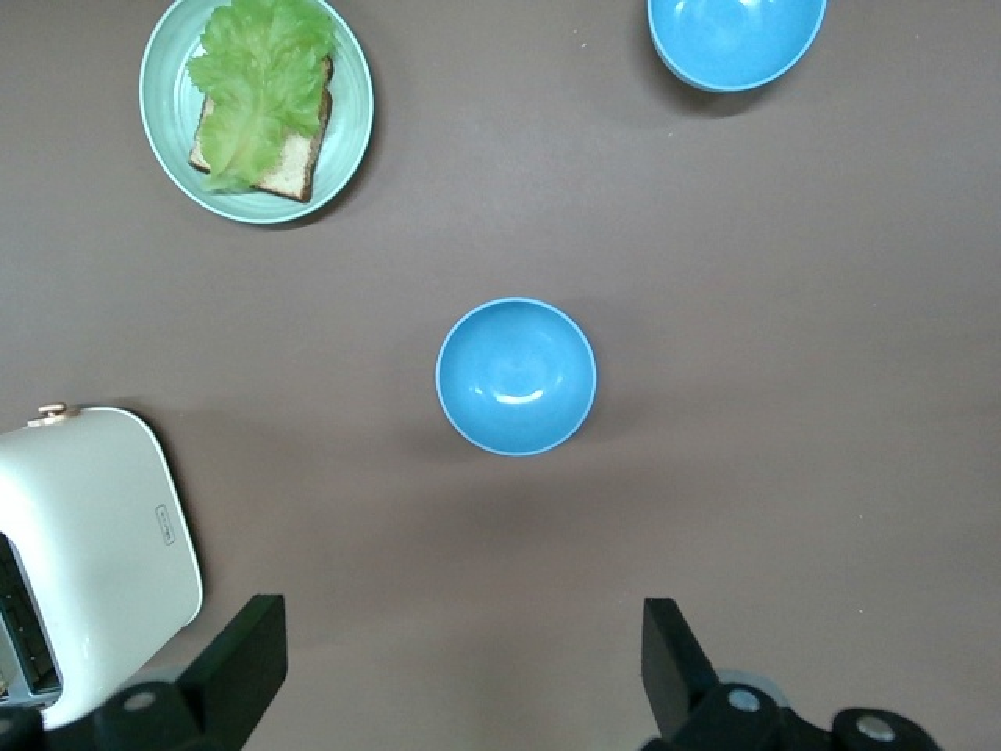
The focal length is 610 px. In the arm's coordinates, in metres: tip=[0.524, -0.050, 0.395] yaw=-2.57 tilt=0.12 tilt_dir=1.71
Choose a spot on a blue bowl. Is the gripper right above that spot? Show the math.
Blue bowl: at (516, 376)
Spot straight below the gripper: (515, 366)
Gap right in the picture ≈ 0.002 m
Gap up in the picture ≈ -0.008 m
Picture right, in the arm's axes = (cos(yaw), sin(yaw)) = (cos(-2.57), sin(-2.57)) = (-0.841, -0.541)
Picture up, in the arm's axes = (-sin(yaw), cos(yaw)) = (0.541, -0.841)
Move = gap right × picture right + gap up × picture up = 0.002 × (-0.841, -0.541) + (-0.008) × (0.541, -0.841) = (-0.006, 0.006) m
New position = tip + move = (0.524, -0.050) + (-0.006, 0.006) = (0.518, -0.044) m
Distance to move = √((-0.006)² + 0.006²) = 0.008 m
Lined up (within 0.02 m)? 0.008 < 0.02, so yes
